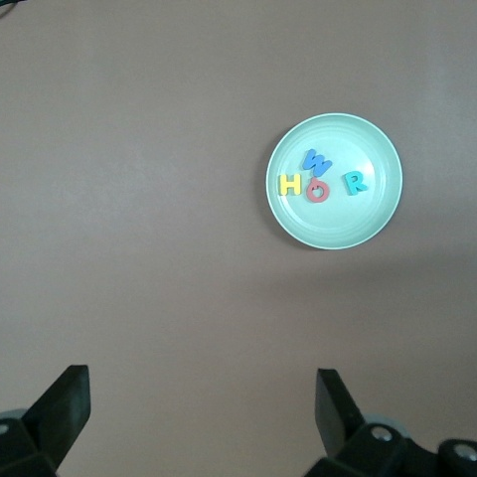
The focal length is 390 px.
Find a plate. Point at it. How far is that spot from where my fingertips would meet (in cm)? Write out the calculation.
Where the fingertips would meet: pixel (203, 388), depth ≈ 16.4 cm
Plate: pixel (334, 171), depth ≈ 58.6 cm
Ahead = object depth - fingertip depth = 58.6 - 16.4 = 42.2 cm
Right of the fingertips ≈ 17.3 cm
Down from the fingertips ≈ -17.1 cm
Straight-line distance = √(ahead² + right² + down²) = √(42.2² + 17.3² + (-17.1)²) = 48.7 cm
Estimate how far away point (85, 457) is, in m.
0.652
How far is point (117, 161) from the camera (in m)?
0.604
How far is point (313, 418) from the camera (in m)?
0.631
